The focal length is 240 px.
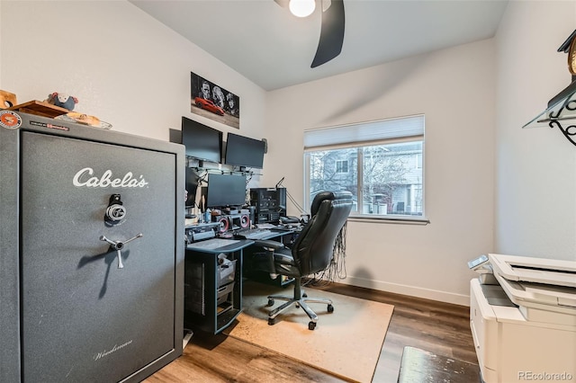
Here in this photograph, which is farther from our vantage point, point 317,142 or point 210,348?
point 317,142

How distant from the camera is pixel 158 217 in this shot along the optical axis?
4.96 feet

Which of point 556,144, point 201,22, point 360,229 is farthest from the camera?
point 360,229

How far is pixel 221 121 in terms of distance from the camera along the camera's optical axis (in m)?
2.85

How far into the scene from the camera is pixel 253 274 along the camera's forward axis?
118 inches

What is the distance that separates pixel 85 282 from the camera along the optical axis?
3.93 feet

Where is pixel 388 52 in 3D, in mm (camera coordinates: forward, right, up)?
(2572, 1082, 1500)

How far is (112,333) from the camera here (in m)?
1.29

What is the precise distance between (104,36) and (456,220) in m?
3.51

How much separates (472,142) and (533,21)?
112 cm

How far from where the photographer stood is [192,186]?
7.41ft

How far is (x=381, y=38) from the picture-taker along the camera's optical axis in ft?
7.66

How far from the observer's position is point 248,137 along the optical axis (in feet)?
10.8

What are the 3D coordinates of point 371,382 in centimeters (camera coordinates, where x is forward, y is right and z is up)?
(143, 50, -115)

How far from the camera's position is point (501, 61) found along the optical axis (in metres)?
2.11

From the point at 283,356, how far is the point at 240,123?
2.60 m

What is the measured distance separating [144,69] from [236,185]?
4.42 ft

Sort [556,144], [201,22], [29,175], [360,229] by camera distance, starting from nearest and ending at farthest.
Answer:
[29,175] → [556,144] → [201,22] → [360,229]

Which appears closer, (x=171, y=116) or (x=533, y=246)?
(x=533, y=246)

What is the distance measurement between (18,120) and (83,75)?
926 mm

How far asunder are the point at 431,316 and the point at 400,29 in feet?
8.80

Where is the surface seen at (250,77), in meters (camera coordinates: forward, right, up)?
(3.21, -0.50, 1.53)

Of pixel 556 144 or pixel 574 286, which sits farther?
pixel 556 144
